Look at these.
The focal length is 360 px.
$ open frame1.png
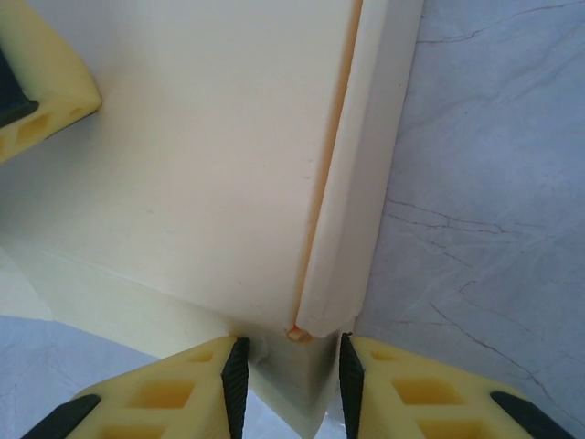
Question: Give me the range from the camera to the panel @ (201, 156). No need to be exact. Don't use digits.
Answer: ninety millimetres

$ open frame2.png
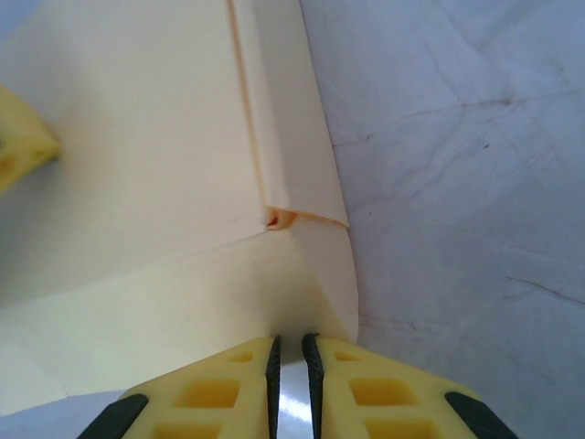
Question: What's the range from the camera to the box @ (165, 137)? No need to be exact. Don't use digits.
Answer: ninety-two millimetres

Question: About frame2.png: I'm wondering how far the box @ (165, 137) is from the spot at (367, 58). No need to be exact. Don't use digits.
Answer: sixty-five millimetres

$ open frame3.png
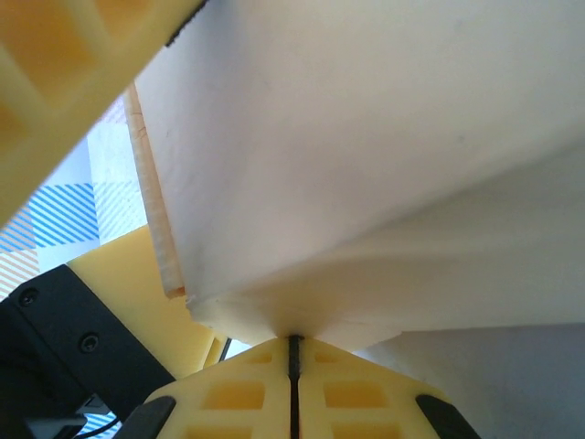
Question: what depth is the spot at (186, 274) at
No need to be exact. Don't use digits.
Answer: eighty-eight millimetres

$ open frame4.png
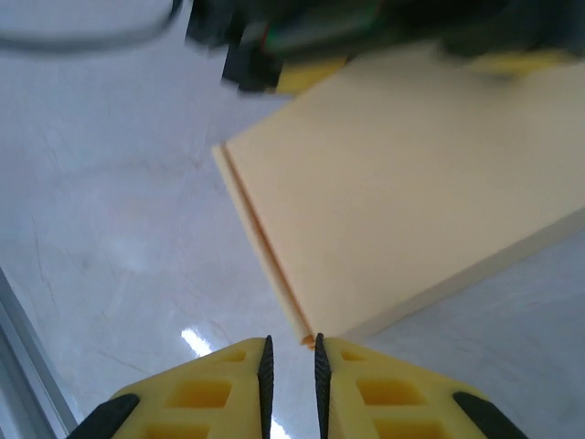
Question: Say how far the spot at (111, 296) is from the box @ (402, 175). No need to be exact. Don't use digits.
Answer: one hundred eighty-five millimetres

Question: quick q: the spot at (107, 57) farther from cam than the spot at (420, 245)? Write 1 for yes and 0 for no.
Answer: 1

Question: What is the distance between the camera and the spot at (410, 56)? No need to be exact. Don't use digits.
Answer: one hundred forty-nine millimetres

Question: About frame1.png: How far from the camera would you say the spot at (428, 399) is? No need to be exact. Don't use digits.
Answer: seventy millimetres

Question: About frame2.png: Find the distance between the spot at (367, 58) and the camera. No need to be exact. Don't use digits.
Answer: one hundred nine millimetres

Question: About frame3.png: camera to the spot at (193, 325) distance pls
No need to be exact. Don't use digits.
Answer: one hundred eight millimetres

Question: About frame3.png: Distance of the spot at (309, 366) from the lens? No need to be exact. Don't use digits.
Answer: seventy-two millimetres

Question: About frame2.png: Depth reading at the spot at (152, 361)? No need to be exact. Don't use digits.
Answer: one hundred seven millimetres

